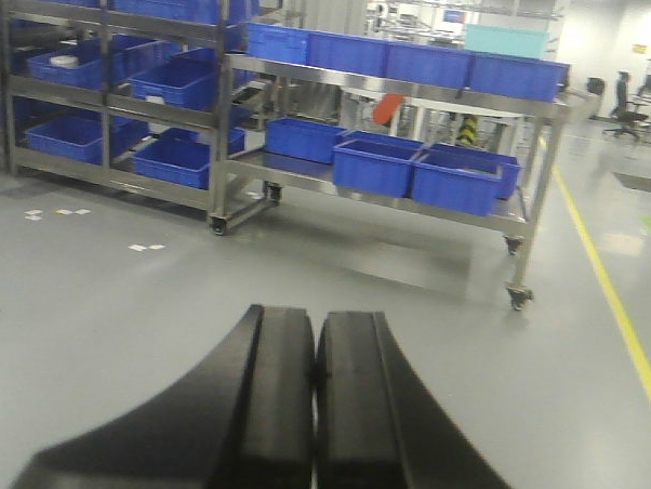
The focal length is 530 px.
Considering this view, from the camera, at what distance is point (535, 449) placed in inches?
63.02

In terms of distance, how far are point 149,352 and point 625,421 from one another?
5.021 feet

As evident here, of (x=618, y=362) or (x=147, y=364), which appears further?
(x=618, y=362)

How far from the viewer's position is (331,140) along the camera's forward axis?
256.1 cm

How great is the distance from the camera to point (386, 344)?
3.84 inches

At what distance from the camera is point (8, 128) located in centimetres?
295.4

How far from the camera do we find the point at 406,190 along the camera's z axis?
224.7cm

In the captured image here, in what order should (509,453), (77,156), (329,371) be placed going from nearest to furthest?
(329,371) < (509,453) < (77,156)

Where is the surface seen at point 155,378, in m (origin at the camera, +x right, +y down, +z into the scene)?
(-0.528, 0.413, 1.666)

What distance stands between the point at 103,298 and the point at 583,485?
1659mm

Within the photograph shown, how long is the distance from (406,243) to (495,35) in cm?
105.8

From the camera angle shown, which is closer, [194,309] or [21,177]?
[194,309]

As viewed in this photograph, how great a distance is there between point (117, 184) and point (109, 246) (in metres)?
0.566

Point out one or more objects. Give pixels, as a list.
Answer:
- wheeled steel cart (406, 89)

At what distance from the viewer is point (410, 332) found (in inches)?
82.04

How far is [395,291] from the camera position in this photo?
2278mm

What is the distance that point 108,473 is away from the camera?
0.056m

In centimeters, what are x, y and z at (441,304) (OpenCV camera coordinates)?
(47.7, 24.6, 223.7)
